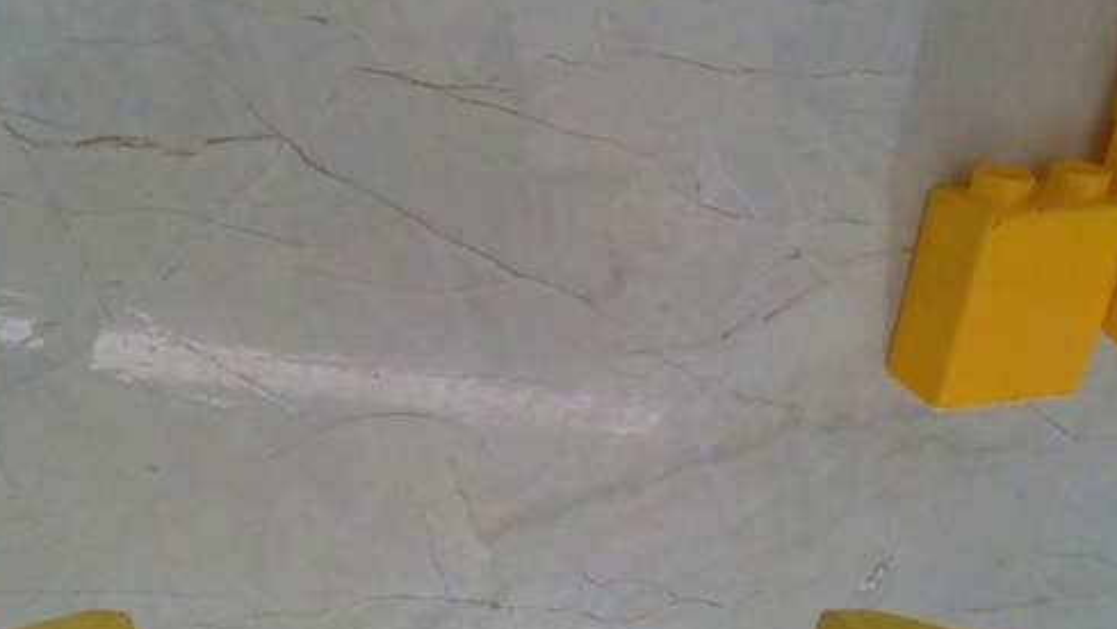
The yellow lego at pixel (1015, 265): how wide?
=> 34 mm
